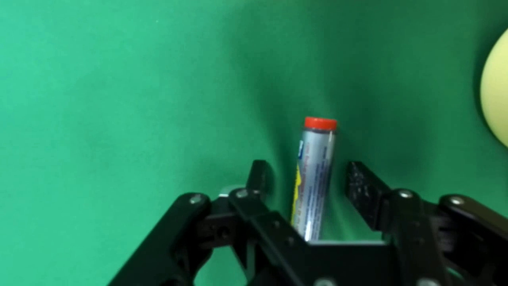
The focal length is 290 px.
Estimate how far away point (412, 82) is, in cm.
16.3
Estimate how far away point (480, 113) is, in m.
0.17
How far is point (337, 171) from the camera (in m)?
0.17
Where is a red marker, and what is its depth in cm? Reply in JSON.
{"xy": [316, 159], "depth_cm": 15.5}
